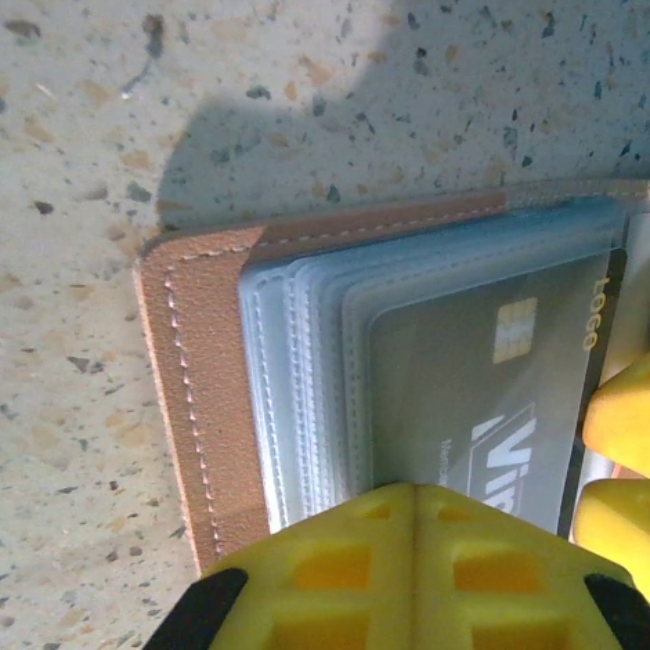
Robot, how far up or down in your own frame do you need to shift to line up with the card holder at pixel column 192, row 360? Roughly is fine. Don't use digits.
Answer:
up: three centimetres
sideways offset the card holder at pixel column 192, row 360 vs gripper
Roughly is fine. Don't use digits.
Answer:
left: three centimetres
